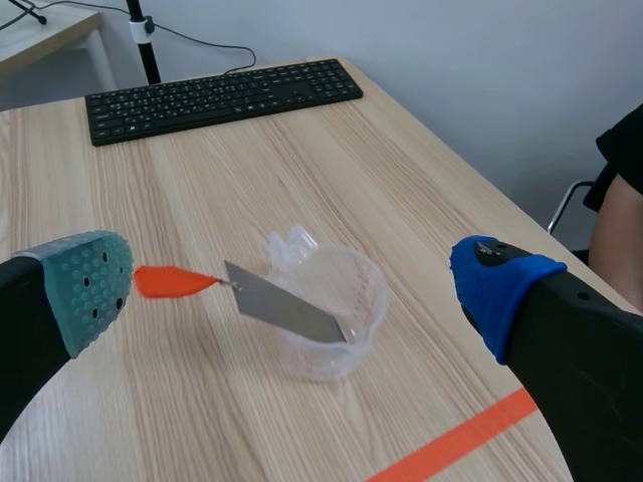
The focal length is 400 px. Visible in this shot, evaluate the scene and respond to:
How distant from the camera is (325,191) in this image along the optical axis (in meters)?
0.501

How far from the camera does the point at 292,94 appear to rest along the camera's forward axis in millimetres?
628

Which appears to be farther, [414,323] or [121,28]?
[121,28]

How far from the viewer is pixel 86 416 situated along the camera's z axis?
307 millimetres

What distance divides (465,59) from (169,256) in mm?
608

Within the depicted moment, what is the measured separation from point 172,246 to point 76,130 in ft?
0.937

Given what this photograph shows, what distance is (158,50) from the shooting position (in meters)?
0.838

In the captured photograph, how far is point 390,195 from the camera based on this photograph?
50.2cm

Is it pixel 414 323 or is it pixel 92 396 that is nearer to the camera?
pixel 92 396

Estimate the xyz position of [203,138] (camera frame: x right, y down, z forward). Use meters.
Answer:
(-0.177, -0.145, 0.561)

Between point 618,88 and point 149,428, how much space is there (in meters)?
0.850

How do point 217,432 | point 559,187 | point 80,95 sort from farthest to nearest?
point 80,95
point 559,187
point 217,432

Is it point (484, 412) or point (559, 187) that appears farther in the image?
point (559, 187)

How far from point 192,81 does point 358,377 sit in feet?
1.733

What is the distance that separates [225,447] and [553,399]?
0.281m

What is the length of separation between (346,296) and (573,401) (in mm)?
296

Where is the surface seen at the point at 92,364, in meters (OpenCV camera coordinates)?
(-0.202, 0.108, 0.335)

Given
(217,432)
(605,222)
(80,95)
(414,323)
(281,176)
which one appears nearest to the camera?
(217,432)

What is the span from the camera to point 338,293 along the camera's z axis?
36.8 centimetres

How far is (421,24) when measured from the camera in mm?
676

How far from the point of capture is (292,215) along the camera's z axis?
1.536 feet

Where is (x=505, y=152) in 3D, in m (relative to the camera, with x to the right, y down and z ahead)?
(0.370, -0.180, 0.810)

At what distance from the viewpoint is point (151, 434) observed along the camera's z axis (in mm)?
301
